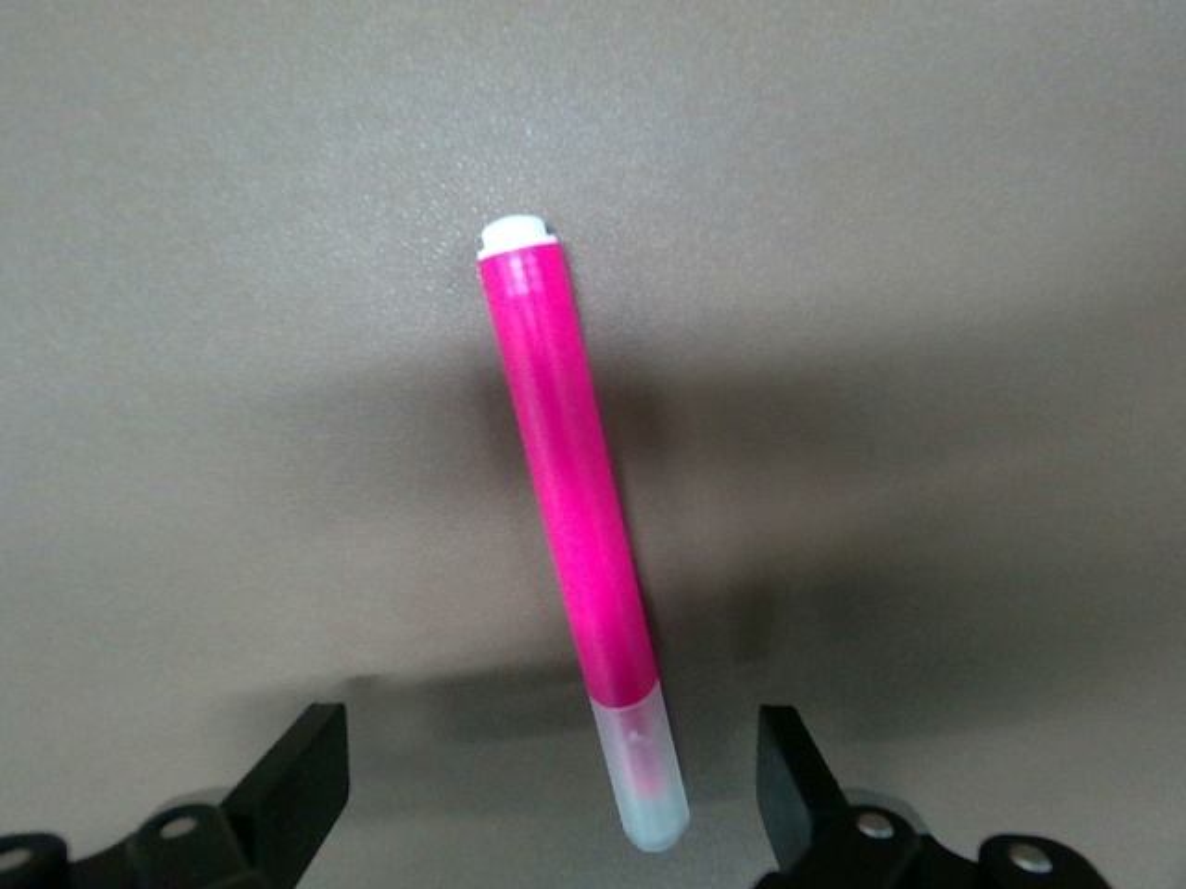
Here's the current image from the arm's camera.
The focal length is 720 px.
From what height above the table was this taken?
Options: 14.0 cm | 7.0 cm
14.0 cm
